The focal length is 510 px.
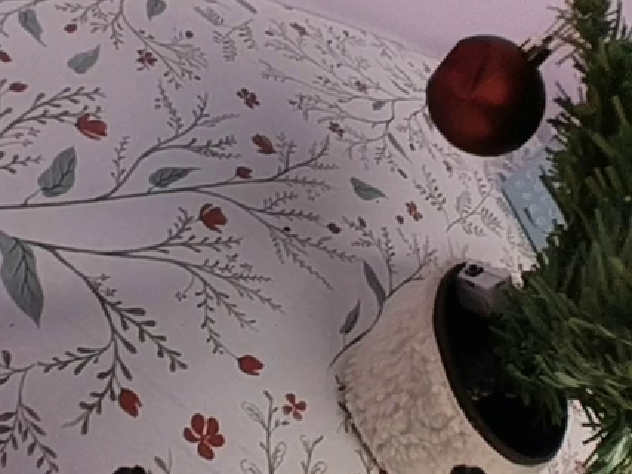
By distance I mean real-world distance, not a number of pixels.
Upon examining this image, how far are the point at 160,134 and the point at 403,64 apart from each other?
0.362 m

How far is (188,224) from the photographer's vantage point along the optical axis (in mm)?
228

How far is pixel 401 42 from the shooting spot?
2.007 feet

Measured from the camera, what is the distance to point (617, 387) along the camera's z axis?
12.0 centimetres

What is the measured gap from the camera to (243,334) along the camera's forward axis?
0.701ft

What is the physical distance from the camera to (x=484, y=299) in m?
0.200

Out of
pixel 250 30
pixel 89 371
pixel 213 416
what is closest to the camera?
pixel 89 371

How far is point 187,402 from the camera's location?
180 mm

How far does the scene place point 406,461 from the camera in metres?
0.199

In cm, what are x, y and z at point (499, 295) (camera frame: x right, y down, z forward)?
(7.5, 2.4, 19.6)

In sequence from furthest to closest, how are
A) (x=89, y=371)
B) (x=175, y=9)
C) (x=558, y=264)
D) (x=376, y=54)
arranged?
(x=376, y=54)
(x=175, y=9)
(x=89, y=371)
(x=558, y=264)

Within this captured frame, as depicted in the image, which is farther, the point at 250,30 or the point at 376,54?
the point at 376,54

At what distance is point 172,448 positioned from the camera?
6.53 inches

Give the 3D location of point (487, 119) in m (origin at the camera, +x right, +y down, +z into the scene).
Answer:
(0.064, -0.044, 0.178)

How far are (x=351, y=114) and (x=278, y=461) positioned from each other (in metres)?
0.273

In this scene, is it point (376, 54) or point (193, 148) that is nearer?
point (193, 148)

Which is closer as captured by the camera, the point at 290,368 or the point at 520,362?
the point at 520,362

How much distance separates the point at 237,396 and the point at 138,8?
0.252 m

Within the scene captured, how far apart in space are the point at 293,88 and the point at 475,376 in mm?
243

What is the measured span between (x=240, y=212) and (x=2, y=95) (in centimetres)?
13.2

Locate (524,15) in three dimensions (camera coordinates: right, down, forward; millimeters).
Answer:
(319, -335, 674)

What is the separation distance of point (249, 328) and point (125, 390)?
2.59 inches

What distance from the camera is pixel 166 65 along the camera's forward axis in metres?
0.281
